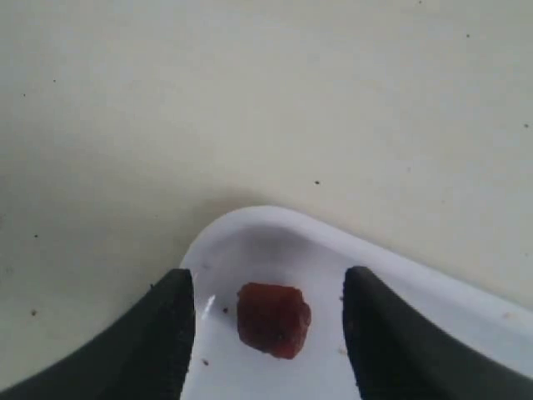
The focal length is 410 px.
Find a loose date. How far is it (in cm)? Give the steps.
Pixel: (273, 320)
Edge pixels: (236, 318), (310, 324)
Size in pixels = √((310 - 236)² + (324 - 318)²) = 74 px
Physical size ≈ 2.4 cm
Depth = focal length · physical size / size in pixels = 410 · 2.4 / 74 = 13.3 cm
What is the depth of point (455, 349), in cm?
7.6
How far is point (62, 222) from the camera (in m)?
0.17
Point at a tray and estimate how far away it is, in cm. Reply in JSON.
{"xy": [251, 224], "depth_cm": 14.8}
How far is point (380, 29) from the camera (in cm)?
15.7
